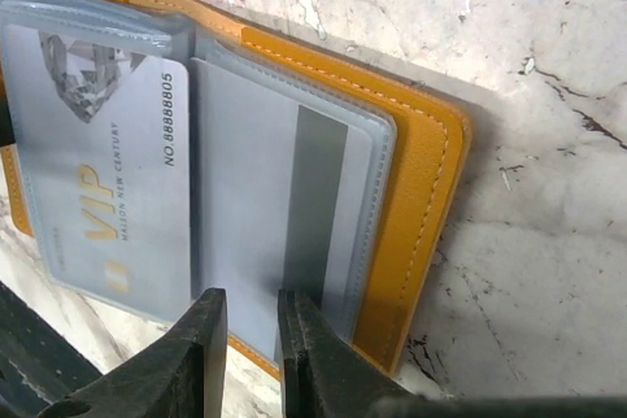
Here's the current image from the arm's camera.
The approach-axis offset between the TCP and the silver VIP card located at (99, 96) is 3.8 centimeters.
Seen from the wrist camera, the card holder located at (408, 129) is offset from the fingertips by 3.2 centimeters to the right.
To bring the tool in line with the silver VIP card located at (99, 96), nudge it left.
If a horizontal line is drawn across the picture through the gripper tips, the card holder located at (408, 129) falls above it.
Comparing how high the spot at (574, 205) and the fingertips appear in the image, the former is higher.
